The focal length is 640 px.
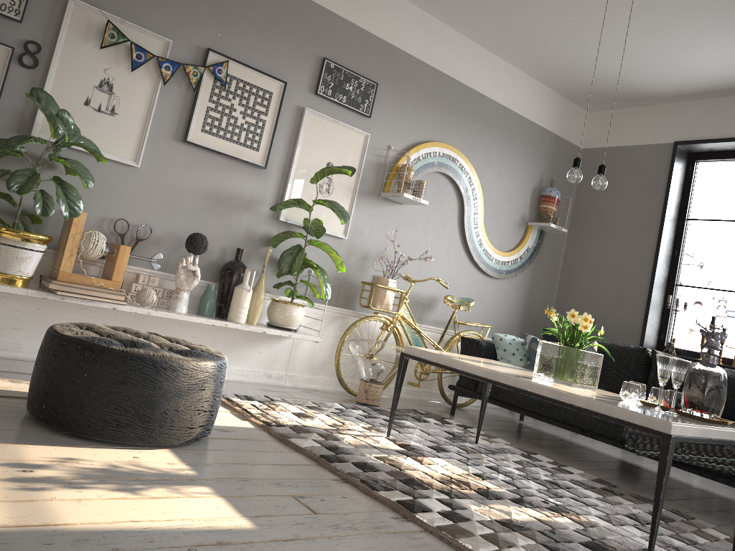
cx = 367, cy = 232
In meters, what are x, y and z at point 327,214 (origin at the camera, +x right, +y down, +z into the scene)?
(-0.28, -0.12, 4.52)

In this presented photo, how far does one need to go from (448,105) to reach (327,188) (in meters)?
1.39

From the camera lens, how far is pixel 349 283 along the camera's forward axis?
15.4 ft

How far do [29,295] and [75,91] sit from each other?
3.74 feet

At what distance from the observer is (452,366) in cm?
306

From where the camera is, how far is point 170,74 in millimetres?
3769

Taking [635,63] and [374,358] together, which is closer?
[374,358]

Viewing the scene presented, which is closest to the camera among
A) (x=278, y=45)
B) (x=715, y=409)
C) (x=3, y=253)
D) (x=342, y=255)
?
(x=715, y=409)

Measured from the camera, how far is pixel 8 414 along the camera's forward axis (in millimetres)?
2361

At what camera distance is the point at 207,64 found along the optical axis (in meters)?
3.93

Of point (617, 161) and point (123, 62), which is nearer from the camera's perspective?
point (123, 62)

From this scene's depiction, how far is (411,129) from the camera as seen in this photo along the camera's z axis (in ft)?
16.3

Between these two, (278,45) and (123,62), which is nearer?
(123,62)

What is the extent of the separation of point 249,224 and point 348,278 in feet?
2.95

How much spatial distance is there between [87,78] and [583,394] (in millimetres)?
3010

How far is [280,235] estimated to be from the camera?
421 cm

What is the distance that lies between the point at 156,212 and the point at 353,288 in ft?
5.14

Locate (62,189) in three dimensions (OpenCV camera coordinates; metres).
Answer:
(-1.55, -0.22, 3.22)

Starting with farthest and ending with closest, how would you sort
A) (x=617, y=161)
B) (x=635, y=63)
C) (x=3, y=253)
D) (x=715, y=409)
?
(x=617, y=161)
(x=635, y=63)
(x=3, y=253)
(x=715, y=409)

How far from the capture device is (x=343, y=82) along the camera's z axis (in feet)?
14.9

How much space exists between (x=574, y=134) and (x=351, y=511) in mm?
5009

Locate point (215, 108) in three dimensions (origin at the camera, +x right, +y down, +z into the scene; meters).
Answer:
(-0.95, -0.77, 3.97)

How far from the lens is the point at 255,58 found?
414 cm
